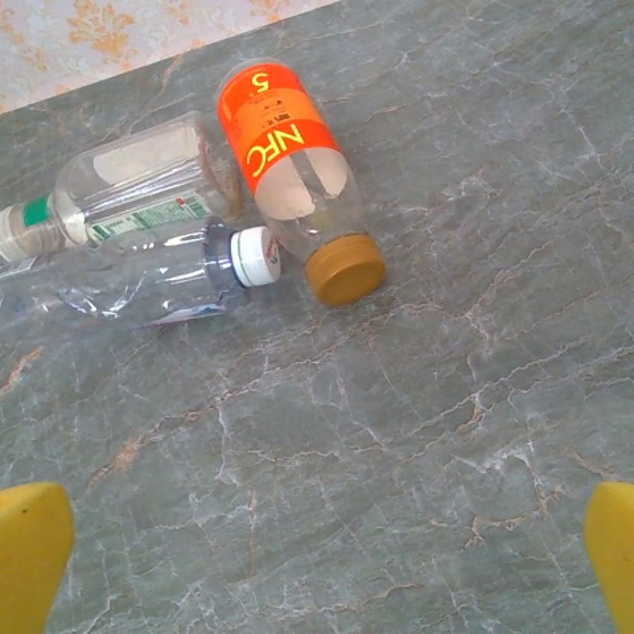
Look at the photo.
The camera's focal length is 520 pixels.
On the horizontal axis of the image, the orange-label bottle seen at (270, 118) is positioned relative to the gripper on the left.
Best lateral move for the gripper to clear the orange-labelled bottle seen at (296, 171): right.
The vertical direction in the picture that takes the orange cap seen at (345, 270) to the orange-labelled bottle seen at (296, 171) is up.
